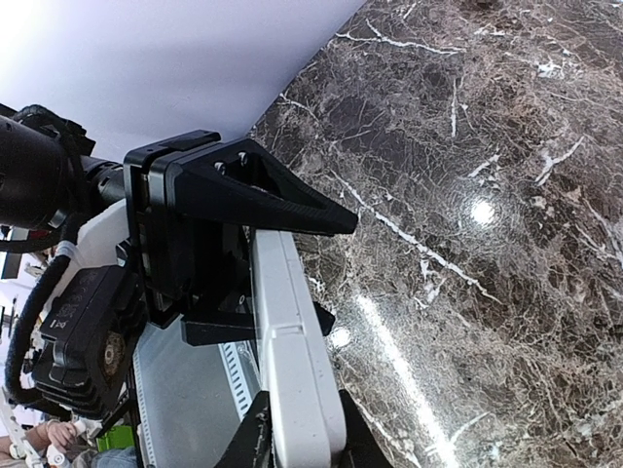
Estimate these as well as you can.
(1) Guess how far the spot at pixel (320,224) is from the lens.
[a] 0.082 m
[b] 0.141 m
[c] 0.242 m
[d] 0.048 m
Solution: [b]
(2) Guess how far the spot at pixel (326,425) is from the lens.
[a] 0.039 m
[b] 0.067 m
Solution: [b]
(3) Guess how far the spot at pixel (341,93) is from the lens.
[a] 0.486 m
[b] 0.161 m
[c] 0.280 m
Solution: [a]
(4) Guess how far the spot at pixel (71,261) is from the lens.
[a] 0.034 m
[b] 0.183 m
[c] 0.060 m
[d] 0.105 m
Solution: [d]
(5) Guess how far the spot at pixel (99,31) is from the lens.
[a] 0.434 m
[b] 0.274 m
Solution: [a]
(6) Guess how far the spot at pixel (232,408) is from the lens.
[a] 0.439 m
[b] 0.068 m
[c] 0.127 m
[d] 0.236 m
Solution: [a]
